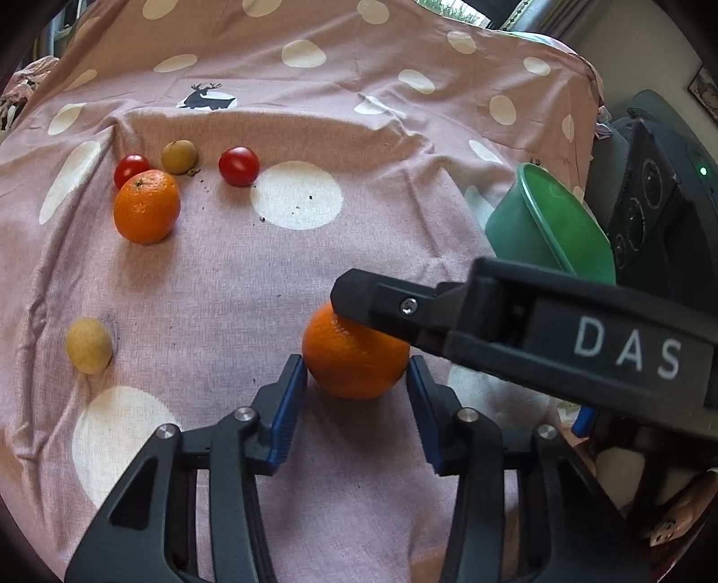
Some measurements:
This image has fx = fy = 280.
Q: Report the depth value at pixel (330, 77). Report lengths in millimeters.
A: Approximately 283 mm
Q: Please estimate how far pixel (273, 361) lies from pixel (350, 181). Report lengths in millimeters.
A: Approximately 148 mm
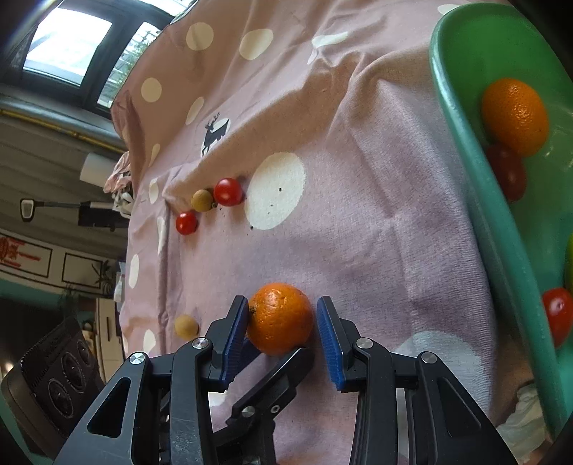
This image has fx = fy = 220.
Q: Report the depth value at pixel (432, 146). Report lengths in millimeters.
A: Approximately 76 mm
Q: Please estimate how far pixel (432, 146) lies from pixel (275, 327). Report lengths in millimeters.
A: Approximately 117 mm
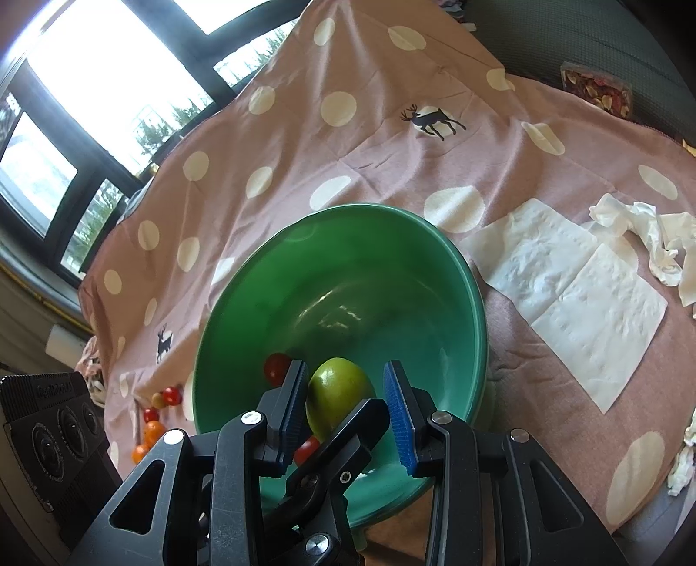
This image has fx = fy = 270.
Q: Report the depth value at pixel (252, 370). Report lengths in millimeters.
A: Approximately 219 mm
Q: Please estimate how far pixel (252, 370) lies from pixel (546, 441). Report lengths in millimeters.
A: Approximately 230 mm
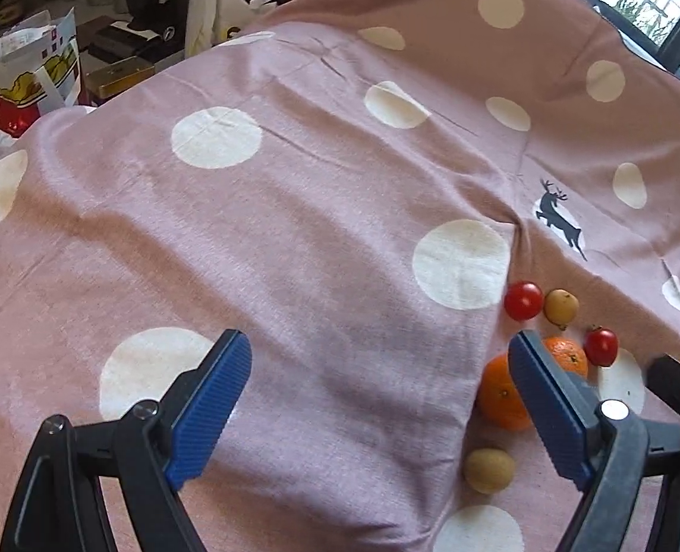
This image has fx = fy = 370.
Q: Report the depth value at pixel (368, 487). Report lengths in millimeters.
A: Approximately 133 mm
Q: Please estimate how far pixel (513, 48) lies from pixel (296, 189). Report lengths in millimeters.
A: Approximately 394 mm
